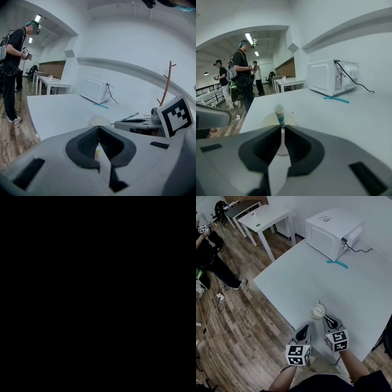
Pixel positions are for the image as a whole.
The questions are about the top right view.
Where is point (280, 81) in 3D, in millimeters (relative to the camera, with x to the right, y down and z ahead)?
(-290, -364, 1430)

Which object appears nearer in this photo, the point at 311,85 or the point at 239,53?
the point at 311,85

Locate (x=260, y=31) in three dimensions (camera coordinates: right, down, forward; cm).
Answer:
(-143.3, -310.2, 207.7)

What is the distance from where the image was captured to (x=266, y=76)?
4774 mm

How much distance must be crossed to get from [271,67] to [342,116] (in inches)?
211.14

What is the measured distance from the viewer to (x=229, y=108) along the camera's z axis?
5.569 ft

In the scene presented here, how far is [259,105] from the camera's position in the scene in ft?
1.37

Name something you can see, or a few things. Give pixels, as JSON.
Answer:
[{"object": "straw", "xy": [279, 113]}]

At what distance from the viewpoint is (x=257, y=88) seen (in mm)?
2854

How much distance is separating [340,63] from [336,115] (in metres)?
0.32

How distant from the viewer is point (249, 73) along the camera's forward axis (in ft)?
3.19

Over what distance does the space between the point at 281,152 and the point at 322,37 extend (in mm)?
1364

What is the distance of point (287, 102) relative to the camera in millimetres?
445

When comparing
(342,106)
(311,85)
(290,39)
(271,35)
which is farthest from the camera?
(271,35)

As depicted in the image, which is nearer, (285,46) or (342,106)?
(342,106)

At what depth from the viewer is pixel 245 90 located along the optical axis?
98.8cm

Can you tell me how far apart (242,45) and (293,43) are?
1061mm

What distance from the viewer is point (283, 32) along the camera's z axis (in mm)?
2044
